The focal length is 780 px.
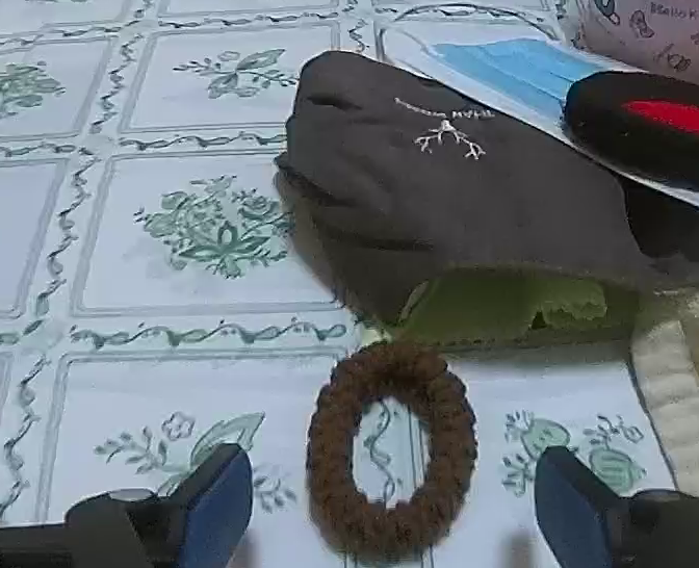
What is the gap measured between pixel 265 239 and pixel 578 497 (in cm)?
15.5

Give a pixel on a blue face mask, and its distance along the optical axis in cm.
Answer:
(531,75), 27.2 cm

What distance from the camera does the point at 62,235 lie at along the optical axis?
0.249 m

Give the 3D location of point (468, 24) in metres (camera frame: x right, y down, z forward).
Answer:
(0.052, -0.115, 0.328)

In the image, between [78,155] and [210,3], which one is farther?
[210,3]

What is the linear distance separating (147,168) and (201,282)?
0.060m

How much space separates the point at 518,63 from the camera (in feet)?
0.929

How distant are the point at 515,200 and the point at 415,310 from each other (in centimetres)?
4.2

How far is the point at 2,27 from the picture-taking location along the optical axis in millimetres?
342

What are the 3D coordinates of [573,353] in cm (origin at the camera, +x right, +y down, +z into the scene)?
(6.4, 2.0, 21.5)

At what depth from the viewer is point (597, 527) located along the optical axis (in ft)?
0.326

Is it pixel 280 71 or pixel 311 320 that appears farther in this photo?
pixel 280 71

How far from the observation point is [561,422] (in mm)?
202

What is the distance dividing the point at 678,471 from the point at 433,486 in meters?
0.067

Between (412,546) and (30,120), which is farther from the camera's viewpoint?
(30,120)

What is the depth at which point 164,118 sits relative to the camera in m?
0.288

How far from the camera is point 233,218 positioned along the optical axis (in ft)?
0.825

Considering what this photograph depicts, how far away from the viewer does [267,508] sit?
189 mm

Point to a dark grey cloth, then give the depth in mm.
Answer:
(455, 197), 205 mm

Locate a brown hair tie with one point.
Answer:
(391,447)
